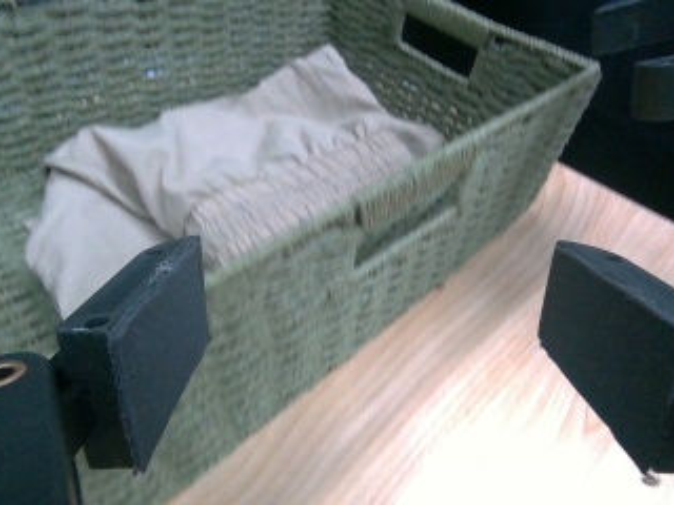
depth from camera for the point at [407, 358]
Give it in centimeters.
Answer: In camera coordinates, the point at [407, 358] has a depth of 26.6 cm.
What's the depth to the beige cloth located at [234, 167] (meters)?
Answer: The beige cloth located at [234, 167] sits 0.285 m from the camera.
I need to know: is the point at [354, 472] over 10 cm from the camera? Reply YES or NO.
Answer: YES
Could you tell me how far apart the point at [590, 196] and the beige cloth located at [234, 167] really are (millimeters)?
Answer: The direct distance between the point at [590, 196] and the beige cloth located at [234, 167] works out to 312 mm.
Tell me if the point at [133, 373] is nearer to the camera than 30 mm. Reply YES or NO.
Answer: NO
